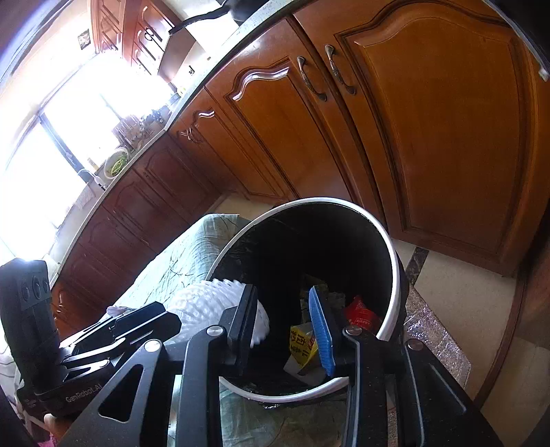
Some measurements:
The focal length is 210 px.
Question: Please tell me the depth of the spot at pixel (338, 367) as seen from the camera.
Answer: Approx. 6.7 cm

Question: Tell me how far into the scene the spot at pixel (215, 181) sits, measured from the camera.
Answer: Approx. 149.5 cm

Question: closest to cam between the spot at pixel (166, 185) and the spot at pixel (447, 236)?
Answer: The spot at pixel (447, 236)

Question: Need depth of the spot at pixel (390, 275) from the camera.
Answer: Approx. 14.9 cm

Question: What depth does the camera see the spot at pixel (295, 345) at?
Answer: Approx. 19.6 cm

